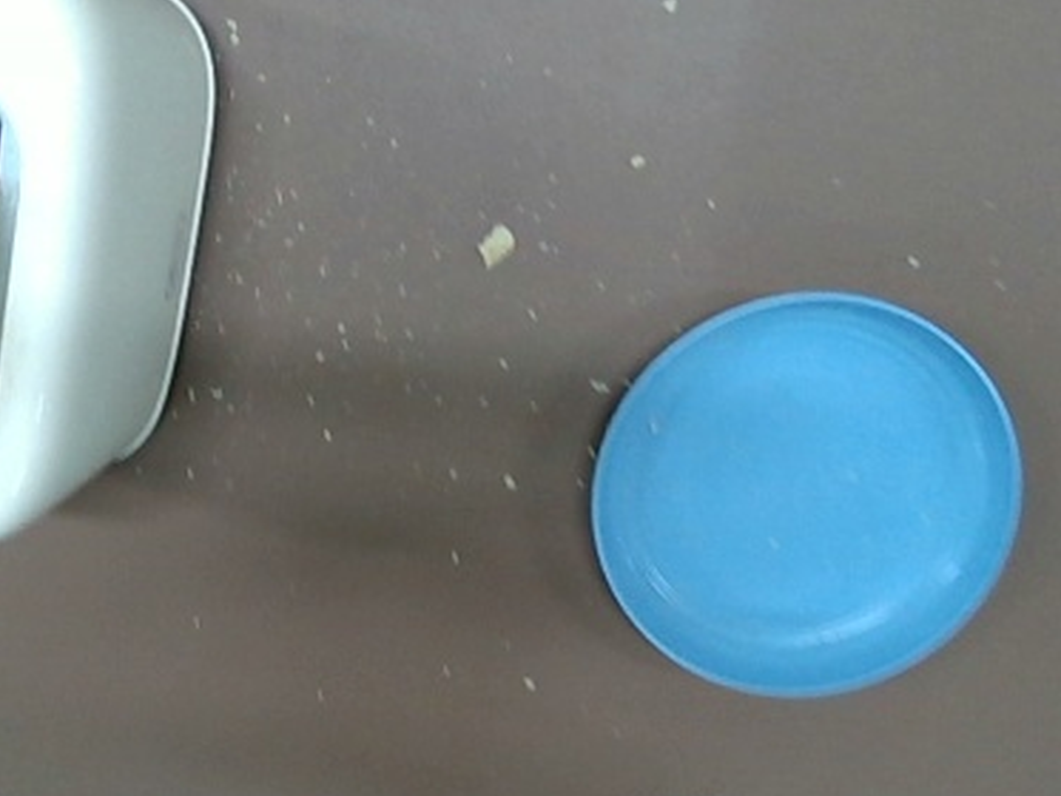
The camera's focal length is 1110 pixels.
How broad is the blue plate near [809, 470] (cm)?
Somewhere near 19.8 cm.
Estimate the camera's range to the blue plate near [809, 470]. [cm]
The depth is 53.4 cm.
